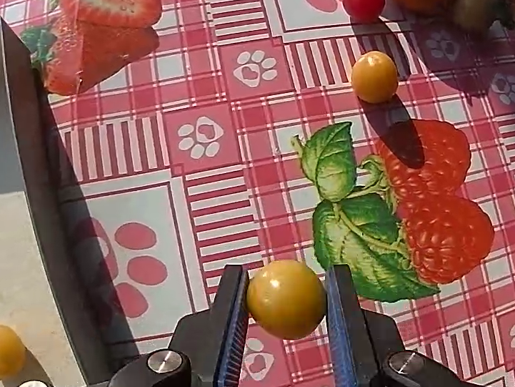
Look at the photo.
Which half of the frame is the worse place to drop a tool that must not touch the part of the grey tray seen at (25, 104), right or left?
left
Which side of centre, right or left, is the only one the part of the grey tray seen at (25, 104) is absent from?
right
